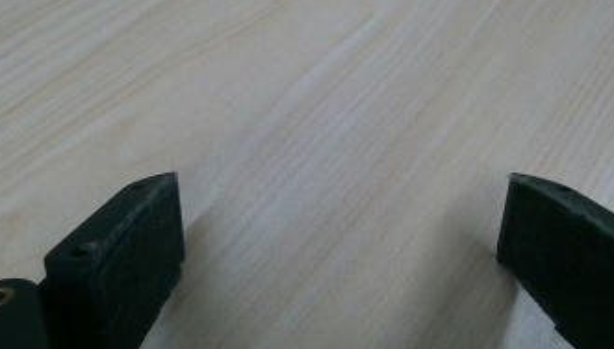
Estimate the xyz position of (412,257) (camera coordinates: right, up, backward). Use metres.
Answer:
(0.027, -0.021, -0.103)

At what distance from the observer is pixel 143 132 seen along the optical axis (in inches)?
4.68

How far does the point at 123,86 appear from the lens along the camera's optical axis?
126mm

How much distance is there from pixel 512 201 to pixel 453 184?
1.03 inches

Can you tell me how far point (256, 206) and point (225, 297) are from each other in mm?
25

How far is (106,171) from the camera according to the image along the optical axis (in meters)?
0.113

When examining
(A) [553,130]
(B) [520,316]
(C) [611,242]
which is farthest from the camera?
(A) [553,130]

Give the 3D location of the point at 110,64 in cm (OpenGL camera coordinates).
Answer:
(-6.4, 3.6, -13.0)

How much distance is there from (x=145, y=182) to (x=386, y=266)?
60 millimetres

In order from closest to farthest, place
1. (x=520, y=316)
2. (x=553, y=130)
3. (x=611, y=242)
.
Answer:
(x=611, y=242) → (x=520, y=316) → (x=553, y=130)

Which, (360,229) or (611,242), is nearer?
(611,242)

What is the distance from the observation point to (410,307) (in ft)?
0.320

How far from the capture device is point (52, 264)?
0.192 ft

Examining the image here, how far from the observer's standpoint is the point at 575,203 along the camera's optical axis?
74 mm

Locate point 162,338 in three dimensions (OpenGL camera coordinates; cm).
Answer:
(-3.4, -3.9, -9.4)

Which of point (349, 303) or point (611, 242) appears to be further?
point (349, 303)

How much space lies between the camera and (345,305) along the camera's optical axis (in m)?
0.098

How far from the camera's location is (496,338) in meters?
0.094

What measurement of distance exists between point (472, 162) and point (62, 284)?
0.334 feet

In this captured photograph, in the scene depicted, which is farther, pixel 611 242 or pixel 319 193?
pixel 319 193

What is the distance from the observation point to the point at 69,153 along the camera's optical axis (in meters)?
0.116

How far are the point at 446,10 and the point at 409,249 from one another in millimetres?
89
